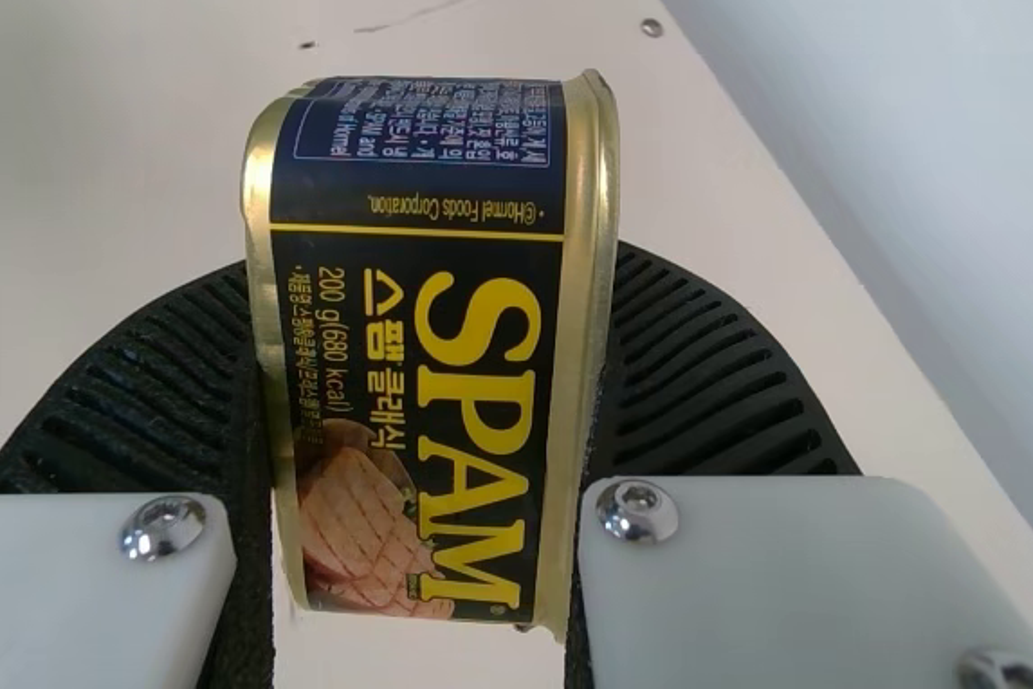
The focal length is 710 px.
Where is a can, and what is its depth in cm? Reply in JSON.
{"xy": [431, 219], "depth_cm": 8.5}
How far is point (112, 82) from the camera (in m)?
0.34
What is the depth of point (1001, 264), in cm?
36.1
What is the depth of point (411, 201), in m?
0.08
